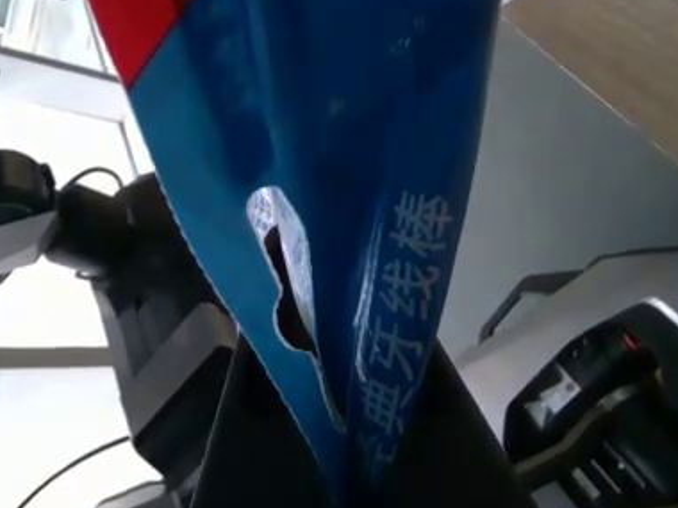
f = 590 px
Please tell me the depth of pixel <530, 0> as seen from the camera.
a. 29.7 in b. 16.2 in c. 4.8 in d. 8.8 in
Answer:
b
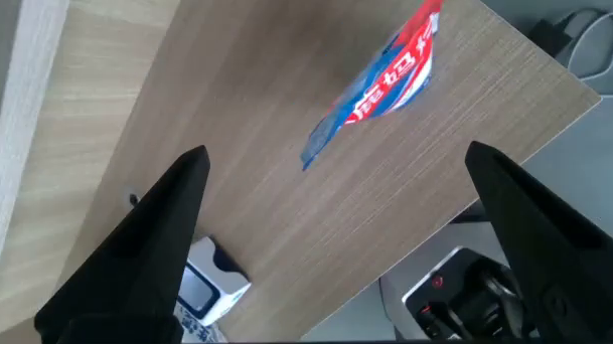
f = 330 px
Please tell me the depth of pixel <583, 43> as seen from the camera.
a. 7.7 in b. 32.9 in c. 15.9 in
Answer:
b
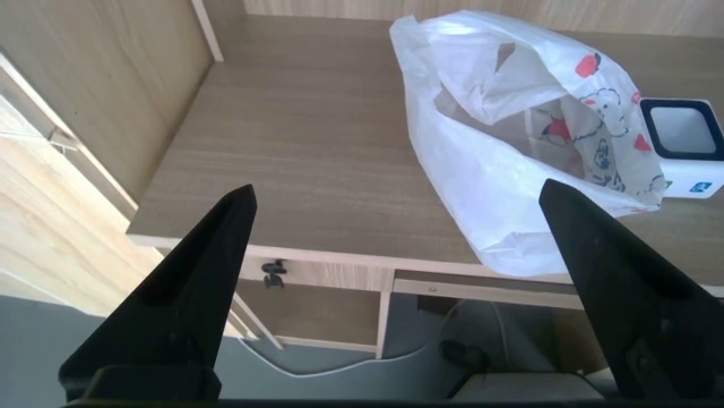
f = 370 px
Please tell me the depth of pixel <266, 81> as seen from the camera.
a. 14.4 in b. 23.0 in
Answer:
b
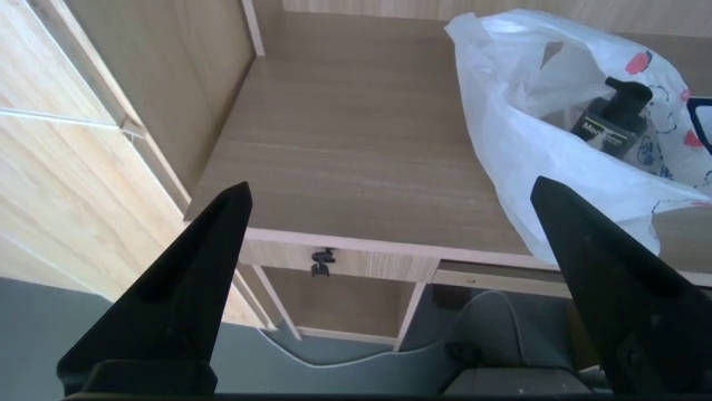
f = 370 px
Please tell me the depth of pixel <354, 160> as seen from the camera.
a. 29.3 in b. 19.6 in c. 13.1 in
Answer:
b
